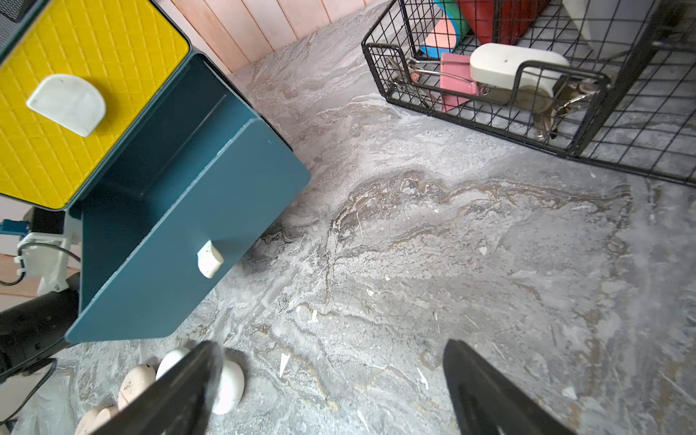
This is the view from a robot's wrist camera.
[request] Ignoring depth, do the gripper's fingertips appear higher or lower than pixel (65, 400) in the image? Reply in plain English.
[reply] The gripper's fingertips are higher in the image.
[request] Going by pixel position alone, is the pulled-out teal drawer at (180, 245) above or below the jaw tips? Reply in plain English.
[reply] In the image, the pulled-out teal drawer at (180, 245) is above the jaw tips.
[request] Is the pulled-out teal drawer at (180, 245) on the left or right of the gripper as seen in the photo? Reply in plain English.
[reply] left
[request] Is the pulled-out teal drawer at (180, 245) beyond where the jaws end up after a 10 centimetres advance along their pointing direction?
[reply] No.
